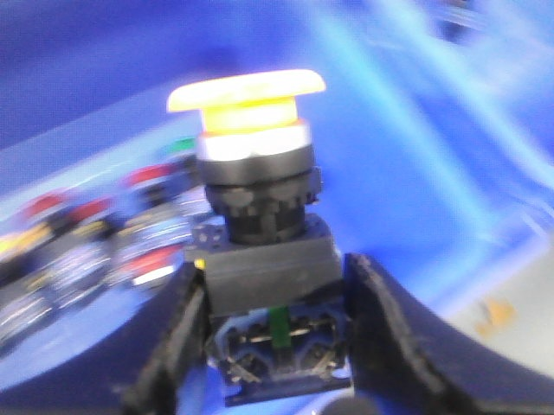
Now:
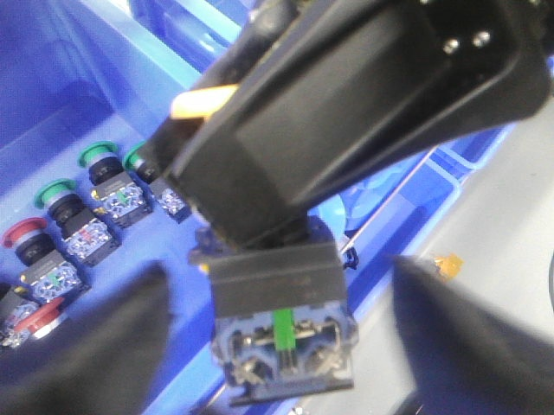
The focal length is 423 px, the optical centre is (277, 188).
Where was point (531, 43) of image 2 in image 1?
out of view
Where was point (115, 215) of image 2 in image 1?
hidden
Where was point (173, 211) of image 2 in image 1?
hidden
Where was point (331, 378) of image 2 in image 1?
moved
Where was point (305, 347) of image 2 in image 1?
moved
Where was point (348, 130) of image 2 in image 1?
out of view
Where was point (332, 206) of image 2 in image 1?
[484, 232]
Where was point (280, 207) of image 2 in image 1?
moved
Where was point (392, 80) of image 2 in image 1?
out of view
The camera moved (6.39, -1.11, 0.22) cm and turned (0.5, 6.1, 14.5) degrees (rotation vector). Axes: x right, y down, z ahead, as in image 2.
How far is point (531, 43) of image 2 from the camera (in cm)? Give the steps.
In image 1: out of view, so can't triangulate
Depth by eye ≈ 7.8 cm
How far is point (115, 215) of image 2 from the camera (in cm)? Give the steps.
In image 1: hidden, so can't triangulate
Depth by eye ≈ 37.5 cm
